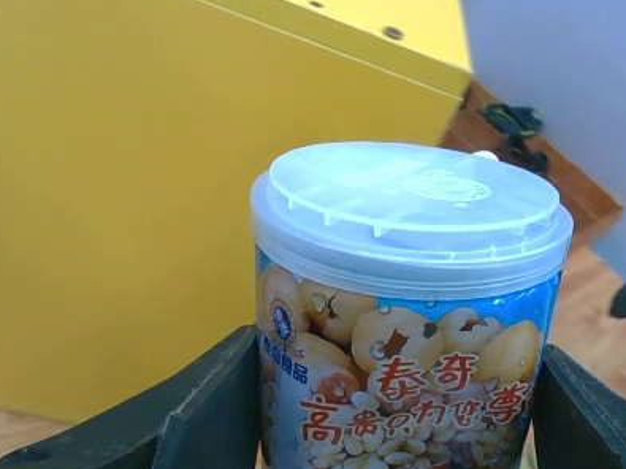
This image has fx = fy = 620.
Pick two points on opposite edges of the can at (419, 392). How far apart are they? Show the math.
Actual size ≈ 5.4 cm
Edge pixels: (262, 392), (531, 392)
Size in the image = 531 - 262 = 269 px
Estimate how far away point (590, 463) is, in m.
0.097
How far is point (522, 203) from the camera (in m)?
0.115
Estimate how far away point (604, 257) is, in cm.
94.9
